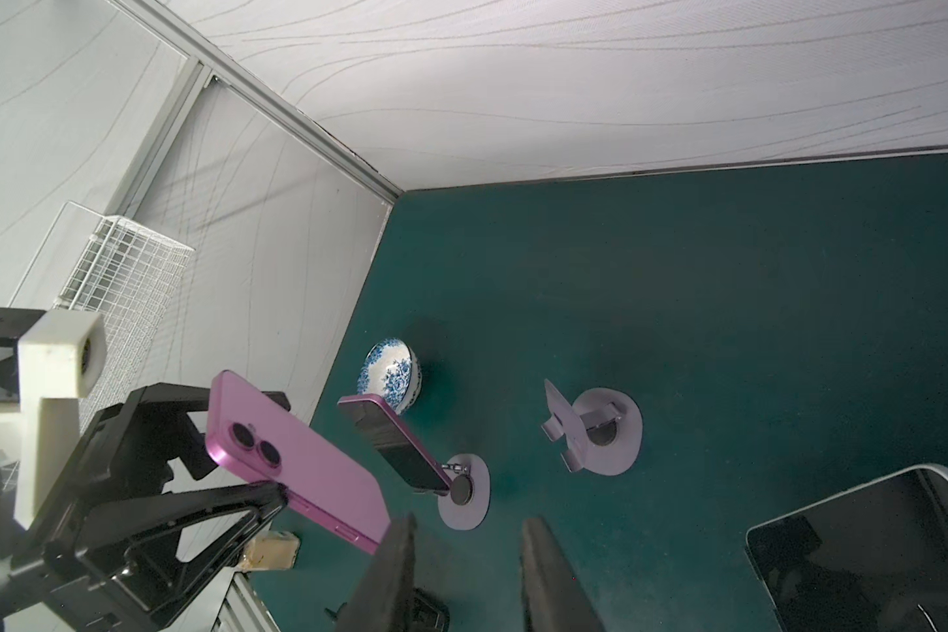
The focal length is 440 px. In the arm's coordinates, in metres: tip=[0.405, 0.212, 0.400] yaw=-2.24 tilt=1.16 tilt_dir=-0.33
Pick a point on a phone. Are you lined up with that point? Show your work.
Phone: at (890, 569)
Where the gripper would land, going straight down: (757, 591)
Offset right in the image ≈ 0.082 m
Offset up in the image ≈ 0.006 m
Image right, in the arm's axes = (cos(yaw), sin(yaw)) = (cos(-2.24), sin(-2.24)) = (-0.620, -0.784)
Image up, in the arm's axes = (-sin(yaw), cos(yaw)) = (0.784, -0.620)
Move = offset right × image right + offset up × image up = 0.082 × (-0.620, -0.784) + 0.006 × (0.784, -0.620) = (-0.046, -0.068) m
Goal = tip + move = (0.405, 0.212) + (-0.046, -0.068) = (0.359, 0.144) m
Distance to move = √((-0.046)² + (-0.068)²) = 0.082 m
Lined up (within 0.02 m)? 0.082 ≥ 0.02, so no
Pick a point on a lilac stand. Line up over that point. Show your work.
Lilac stand: at (602, 425)
Where the gripper would land, going straight down: (757, 591)
Offset right in the image ≈ -0.094 m
Offset up in the image ≈ 0.138 m
Image right, in the arm's axes = (cos(yaw), sin(yaw)) = (cos(-2.24), sin(-2.24)) = (-0.620, -0.784)
Image up, in the arm's axes = (-sin(yaw), cos(yaw)) = (0.784, -0.620)
Move = offset right × image right + offset up × image up = -0.094 × (-0.620, -0.784) + 0.138 × (0.784, -0.620) = (0.166, -0.012) m
Goal = tip + move = (0.405, 0.212) + (0.166, -0.012) = (0.571, 0.200) m
Distance to move = √(0.166² + (-0.012)²) = 0.166 m
Already lined up (within 0.02 m)? 0.166 ≥ 0.02, so no
